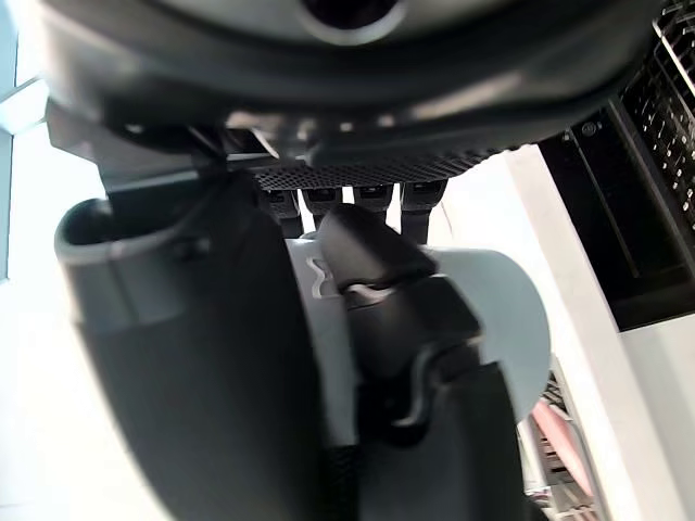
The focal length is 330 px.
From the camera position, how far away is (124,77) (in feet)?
0.149

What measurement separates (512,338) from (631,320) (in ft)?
1.123

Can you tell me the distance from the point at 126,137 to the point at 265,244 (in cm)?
2.8

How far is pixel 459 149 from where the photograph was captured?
0.062 meters

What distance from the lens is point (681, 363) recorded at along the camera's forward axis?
1.107 ft

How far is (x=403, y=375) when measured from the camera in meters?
0.068

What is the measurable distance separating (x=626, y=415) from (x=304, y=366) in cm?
38.5

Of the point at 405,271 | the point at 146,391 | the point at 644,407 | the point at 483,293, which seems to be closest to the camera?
the point at 146,391

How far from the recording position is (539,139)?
0.208 ft

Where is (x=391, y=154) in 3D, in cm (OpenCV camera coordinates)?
(0.7, -2.1, 6.1)

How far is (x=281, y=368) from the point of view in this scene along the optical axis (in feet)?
0.204

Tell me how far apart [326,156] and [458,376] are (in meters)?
0.050

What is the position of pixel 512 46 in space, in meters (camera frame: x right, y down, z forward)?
(0.022, -0.031, 0.046)

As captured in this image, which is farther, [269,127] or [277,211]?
[277,211]

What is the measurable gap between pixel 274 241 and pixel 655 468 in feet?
1.405

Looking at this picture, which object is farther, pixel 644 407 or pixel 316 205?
pixel 644 407

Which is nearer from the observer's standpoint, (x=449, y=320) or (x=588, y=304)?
(x=449, y=320)

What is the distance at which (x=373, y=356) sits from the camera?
0.075m

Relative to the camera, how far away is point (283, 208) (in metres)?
0.119

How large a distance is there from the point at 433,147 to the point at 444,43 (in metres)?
0.018

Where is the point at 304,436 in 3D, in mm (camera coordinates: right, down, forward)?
(-10, 35, 67)

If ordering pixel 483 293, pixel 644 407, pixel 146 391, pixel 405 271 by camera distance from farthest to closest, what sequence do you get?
1. pixel 644 407
2. pixel 483 293
3. pixel 405 271
4. pixel 146 391

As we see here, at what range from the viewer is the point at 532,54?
4.7cm
